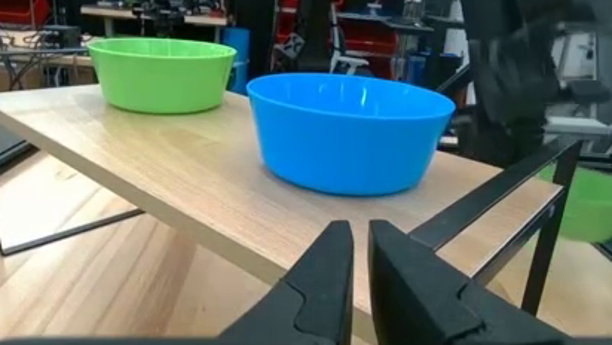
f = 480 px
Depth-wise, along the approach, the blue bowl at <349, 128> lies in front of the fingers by 12.3 cm.
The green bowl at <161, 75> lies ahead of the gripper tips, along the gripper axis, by 26.5 cm.
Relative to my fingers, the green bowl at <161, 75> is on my left.
